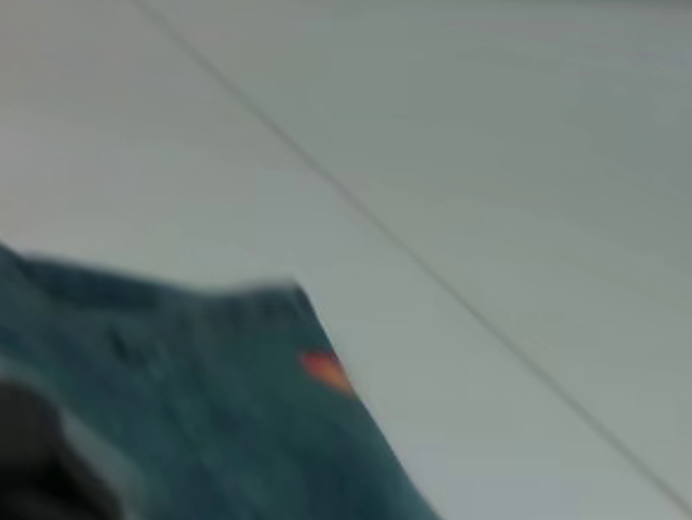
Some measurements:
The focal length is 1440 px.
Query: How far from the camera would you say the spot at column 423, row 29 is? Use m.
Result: I'd say 1.04 m.
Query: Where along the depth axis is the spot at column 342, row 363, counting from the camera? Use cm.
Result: Somewhere near 61 cm.
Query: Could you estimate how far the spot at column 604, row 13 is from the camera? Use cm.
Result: I'd estimate 118 cm.
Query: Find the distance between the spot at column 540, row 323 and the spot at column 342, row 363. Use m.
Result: Roughly 0.12 m in a straight line.
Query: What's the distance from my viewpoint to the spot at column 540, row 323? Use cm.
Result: 68 cm from the camera.
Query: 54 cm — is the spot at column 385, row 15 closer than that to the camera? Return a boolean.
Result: False
